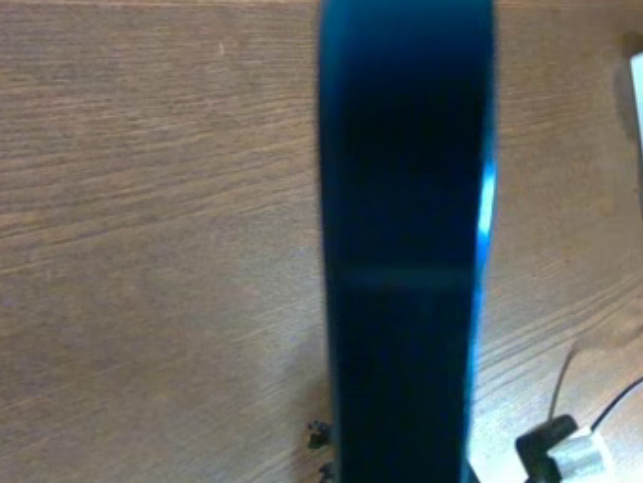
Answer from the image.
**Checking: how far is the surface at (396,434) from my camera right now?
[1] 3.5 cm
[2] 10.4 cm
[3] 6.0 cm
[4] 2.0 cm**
3

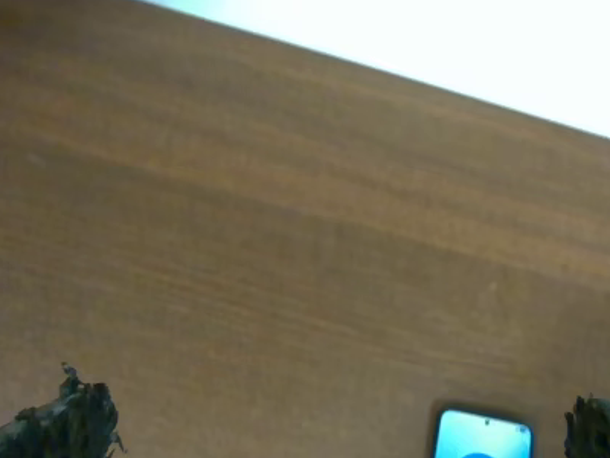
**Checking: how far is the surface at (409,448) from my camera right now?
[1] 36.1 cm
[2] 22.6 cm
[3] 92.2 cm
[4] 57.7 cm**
1

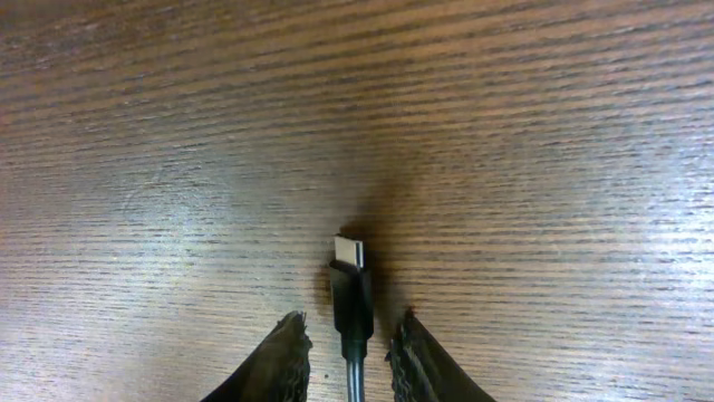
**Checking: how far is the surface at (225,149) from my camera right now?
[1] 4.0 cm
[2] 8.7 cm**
2

